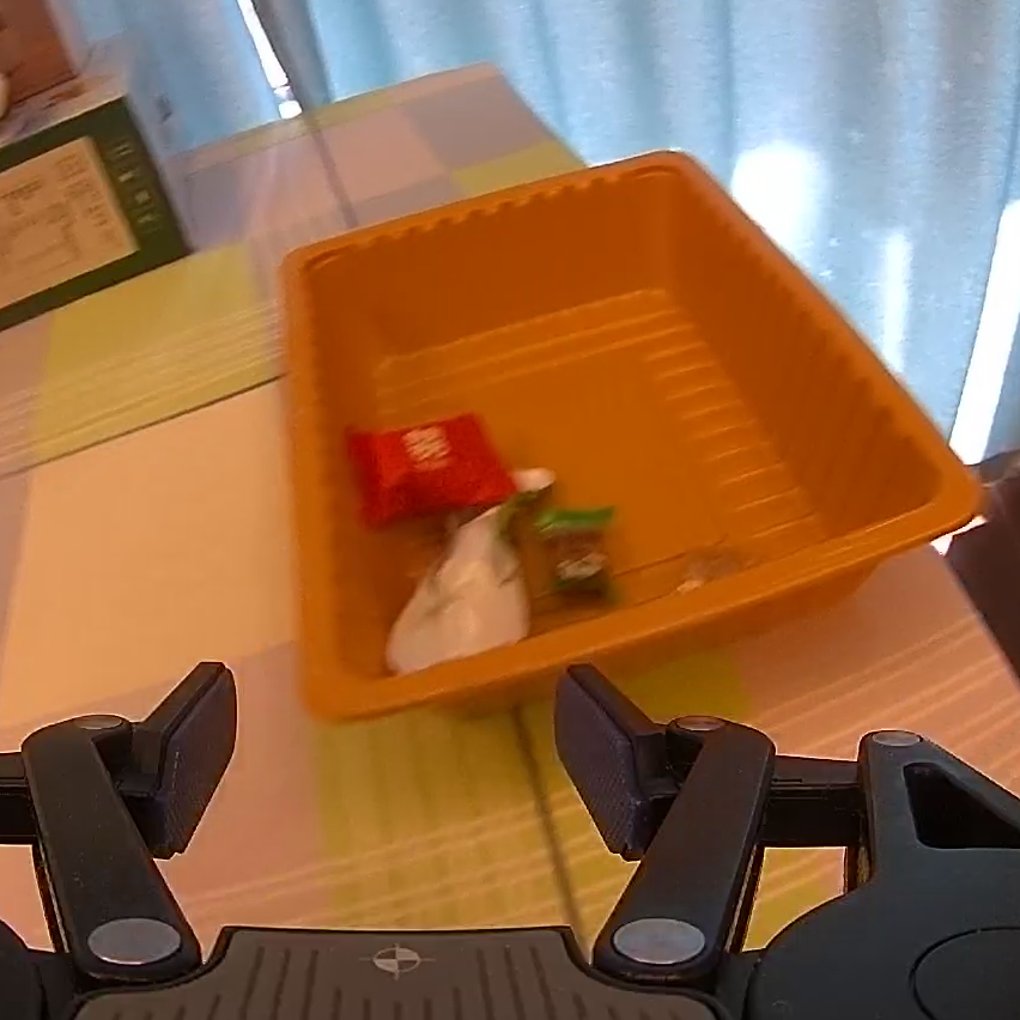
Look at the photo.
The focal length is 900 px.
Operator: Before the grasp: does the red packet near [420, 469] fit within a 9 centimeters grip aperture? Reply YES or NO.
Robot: YES
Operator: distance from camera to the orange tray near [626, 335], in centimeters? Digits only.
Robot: 43.1
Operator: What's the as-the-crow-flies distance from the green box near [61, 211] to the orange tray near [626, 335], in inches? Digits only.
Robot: 15.1
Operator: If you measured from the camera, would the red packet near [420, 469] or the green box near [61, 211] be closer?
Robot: red packet
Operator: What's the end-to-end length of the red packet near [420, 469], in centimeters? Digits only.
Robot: 5.7
